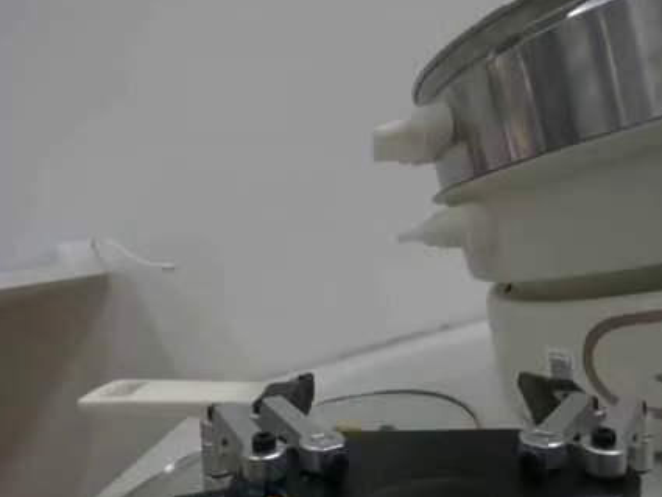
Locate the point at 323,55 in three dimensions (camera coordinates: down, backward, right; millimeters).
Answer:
(-251, -679, -8)

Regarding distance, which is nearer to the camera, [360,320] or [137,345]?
[360,320]

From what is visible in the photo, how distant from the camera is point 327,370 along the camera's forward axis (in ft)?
2.15

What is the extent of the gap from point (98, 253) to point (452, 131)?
638mm

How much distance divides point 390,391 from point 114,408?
0.24 metres

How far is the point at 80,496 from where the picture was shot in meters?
0.83

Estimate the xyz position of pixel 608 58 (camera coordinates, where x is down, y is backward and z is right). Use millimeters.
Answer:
(-82, -210, 120)

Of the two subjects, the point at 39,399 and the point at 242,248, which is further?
the point at 39,399

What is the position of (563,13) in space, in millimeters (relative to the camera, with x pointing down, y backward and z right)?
(-106, -221, 104)

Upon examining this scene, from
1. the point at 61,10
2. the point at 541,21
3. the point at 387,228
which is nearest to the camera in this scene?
the point at 541,21

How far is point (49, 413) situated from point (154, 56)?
21.90 inches

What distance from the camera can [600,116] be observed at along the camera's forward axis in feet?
0.70

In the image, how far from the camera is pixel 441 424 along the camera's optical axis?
37.5cm

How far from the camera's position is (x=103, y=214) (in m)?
0.77

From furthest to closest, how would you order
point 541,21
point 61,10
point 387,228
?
point 61,10, point 387,228, point 541,21

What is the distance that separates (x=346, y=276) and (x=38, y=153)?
1.575 feet

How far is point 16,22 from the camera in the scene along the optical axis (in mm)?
774

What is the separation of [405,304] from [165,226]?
355 millimetres

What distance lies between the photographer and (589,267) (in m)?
0.23

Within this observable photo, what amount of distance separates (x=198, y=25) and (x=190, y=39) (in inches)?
0.83

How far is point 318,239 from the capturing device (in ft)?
2.31

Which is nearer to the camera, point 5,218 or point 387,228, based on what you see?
point 387,228

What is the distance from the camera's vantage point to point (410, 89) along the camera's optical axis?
2.169ft
